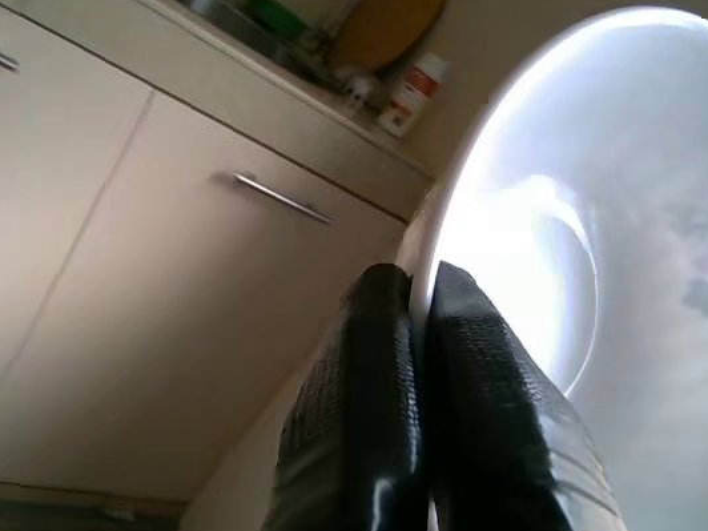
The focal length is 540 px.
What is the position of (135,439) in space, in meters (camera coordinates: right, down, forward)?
(-0.364, 0.289, 0.910)

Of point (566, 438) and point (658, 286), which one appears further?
point (658, 286)

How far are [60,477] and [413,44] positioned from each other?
3.131 feet

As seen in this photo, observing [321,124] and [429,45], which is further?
[429,45]

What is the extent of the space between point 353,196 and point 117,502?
69.8 centimetres

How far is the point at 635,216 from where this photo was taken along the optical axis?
145 millimetres

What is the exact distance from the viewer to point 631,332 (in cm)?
15.8

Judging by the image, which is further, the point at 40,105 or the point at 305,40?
the point at 305,40

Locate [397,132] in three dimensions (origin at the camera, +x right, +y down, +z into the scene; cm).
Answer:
(6.7, -20.8, 82.9)

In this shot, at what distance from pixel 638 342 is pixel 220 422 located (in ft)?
2.862

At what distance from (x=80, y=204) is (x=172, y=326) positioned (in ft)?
0.769

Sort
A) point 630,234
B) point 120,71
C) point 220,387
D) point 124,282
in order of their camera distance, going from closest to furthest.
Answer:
1. point 630,234
2. point 120,71
3. point 124,282
4. point 220,387

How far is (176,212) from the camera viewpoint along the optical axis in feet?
2.260

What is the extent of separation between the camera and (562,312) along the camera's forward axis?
15.2 centimetres

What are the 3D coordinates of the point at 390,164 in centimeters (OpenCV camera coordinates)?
(5.0, -14.0, 73.7)

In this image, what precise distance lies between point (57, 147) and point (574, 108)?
24.67 inches

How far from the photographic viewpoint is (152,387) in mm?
859

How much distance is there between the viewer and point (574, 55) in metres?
0.094

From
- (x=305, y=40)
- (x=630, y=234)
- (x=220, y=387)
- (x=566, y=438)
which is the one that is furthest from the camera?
(x=305, y=40)

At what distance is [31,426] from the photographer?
847 millimetres

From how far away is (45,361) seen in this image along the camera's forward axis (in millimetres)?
785

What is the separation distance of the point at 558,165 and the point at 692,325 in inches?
2.64

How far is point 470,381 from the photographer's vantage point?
63mm
